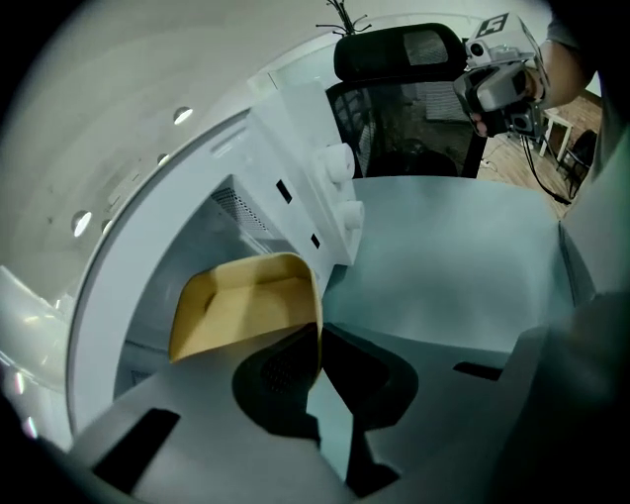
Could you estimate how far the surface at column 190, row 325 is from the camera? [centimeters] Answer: 14.3 cm
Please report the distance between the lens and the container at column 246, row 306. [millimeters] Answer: 152 mm
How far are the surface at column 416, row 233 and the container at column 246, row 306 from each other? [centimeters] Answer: 30.2 cm
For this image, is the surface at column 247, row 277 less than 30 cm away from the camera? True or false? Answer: True
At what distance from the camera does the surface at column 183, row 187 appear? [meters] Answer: 0.064 m
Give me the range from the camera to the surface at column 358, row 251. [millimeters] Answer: 281 mm
